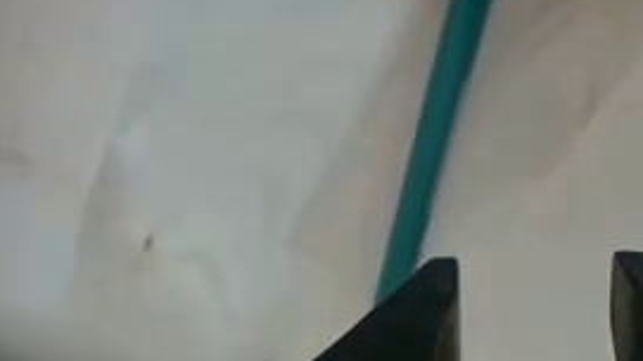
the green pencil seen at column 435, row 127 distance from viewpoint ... 6.3 inches.
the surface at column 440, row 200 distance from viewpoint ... 6.7 inches.
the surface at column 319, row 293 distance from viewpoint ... 7.7 inches.
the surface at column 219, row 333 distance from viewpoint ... 8.3 inches.
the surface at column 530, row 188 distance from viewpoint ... 6.5 inches.
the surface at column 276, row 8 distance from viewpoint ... 6.1 inches.
